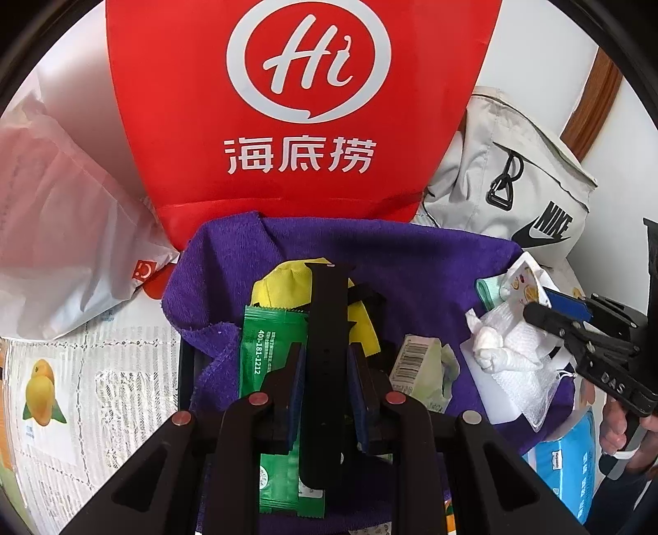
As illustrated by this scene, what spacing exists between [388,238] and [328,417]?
150 mm

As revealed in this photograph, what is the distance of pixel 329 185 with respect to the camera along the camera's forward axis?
171mm

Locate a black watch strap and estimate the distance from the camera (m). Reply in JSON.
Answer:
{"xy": [326, 329], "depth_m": 0.134}

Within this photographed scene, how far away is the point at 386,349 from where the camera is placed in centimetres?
15.3

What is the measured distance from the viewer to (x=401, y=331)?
0.190m

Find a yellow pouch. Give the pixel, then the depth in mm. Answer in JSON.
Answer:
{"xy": [283, 283], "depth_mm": 160}

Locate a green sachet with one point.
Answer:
(266, 367)

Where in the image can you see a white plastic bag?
(62, 230)

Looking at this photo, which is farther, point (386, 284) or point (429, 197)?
point (429, 197)

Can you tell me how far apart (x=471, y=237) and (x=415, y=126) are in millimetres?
135

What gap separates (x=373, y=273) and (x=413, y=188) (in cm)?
7.9

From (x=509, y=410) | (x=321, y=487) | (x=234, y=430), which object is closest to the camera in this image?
(x=234, y=430)

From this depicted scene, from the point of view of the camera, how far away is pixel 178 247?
0.644 ft

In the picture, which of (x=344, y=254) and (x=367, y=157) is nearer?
(x=367, y=157)

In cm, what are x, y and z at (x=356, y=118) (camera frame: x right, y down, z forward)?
(1.9, -10.0, 12.6)

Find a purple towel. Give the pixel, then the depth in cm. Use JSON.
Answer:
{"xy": [411, 255], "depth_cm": 22.1}

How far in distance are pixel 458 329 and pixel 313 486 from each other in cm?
17.3

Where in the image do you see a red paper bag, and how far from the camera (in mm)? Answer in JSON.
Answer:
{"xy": [304, 103], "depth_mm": 113}

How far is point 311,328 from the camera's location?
0.438 feet

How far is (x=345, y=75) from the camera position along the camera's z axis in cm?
10.0

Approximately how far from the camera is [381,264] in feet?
0.710

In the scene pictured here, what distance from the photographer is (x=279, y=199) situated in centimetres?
17.5

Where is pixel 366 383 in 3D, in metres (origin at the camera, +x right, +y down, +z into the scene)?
(0.016, 0.036, 0.089)
